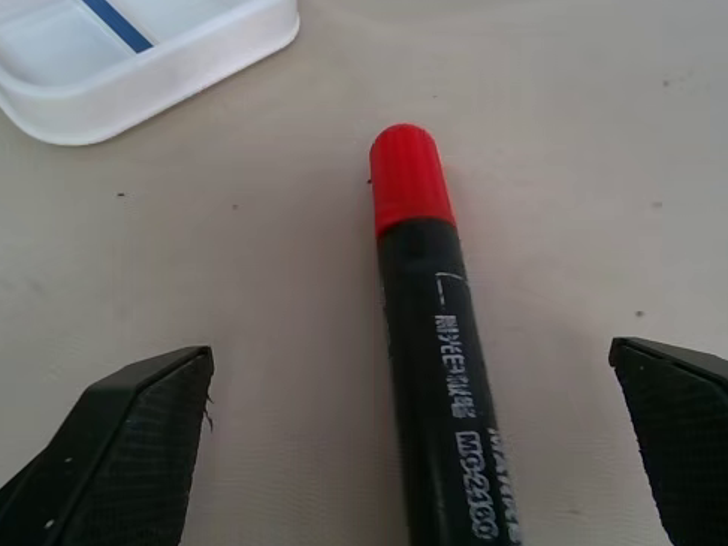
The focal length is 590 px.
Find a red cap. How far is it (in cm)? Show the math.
Position in the image: (410, 190)
Endpoints: (373, 181), (443, 172)
Apparent span = √((443 - 373)² + (181 - 172)²) = 71 px
Physical span ≈ 1.6 cm
Distance from the camera = focal length · physical span / apparent span = 590 · 1.6 / 71 = 13.3 cm
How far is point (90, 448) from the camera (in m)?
0.07
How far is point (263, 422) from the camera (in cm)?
11.6
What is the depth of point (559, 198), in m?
0.15
